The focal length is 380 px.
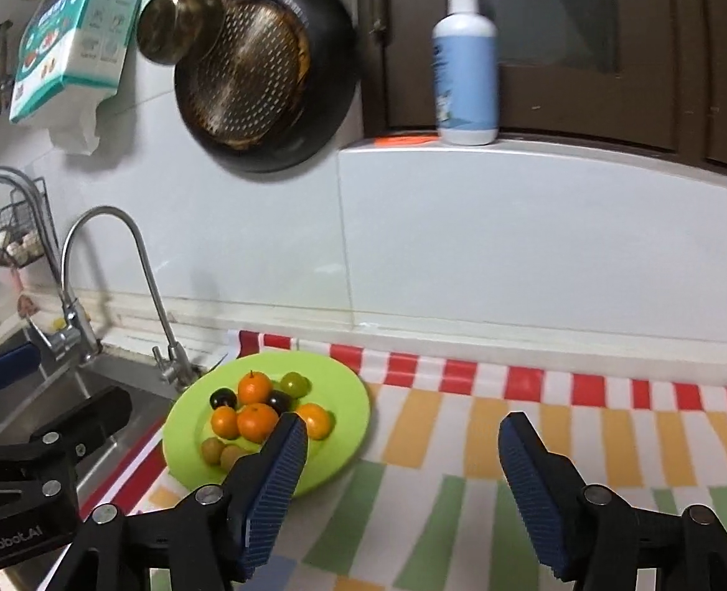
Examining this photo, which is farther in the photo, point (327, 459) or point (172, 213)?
point (172, 213)

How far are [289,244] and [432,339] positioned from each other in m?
0.19

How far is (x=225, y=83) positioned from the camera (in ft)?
1.05

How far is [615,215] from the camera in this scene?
302mm

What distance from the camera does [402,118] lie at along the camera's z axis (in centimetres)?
39.4

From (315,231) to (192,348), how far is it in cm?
26.6

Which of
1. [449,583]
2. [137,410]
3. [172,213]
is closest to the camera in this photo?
[449,583]

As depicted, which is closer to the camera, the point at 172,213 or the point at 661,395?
the point at 661,395

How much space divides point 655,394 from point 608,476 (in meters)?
0.14

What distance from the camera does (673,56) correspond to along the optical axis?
25.0cm

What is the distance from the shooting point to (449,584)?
8.10 inches

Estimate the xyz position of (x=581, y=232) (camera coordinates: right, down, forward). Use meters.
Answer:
(0.207, -0.063, 0.322)

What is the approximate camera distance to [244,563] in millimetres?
61

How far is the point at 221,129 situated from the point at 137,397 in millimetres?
362

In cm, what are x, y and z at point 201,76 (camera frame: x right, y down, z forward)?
(-17.2, -22.5, 32.4)

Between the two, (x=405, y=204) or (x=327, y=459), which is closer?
(x=327, y=459)

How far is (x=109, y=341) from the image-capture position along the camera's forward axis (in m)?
0.57

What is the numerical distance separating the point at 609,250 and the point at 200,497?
1.251 feet

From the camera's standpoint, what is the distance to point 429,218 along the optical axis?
0.37 metres

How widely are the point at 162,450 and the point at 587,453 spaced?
0.42 meters

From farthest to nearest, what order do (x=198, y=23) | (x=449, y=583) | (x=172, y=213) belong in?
(x=172, y=213) → (x=198, y=23) → (x=449, y=583)

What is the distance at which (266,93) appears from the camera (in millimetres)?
315

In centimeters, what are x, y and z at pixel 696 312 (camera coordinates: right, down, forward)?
(36.4, 1.4, 30.4)
